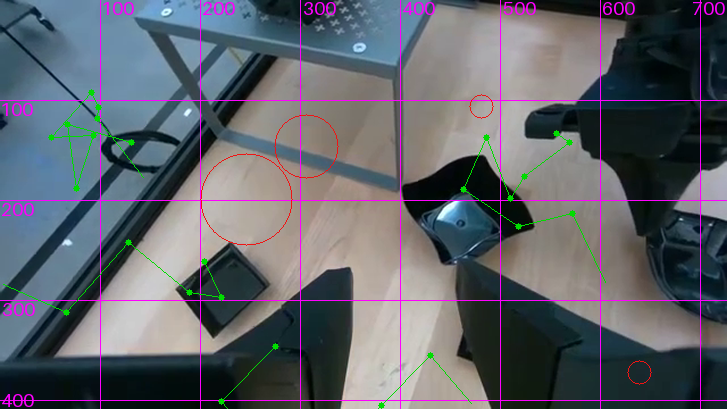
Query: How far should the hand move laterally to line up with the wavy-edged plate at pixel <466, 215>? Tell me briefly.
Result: Approximately 8.2 centimetres to the right.
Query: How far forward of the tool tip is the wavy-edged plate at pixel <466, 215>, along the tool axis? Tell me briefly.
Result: Still 22.4 centimetres.
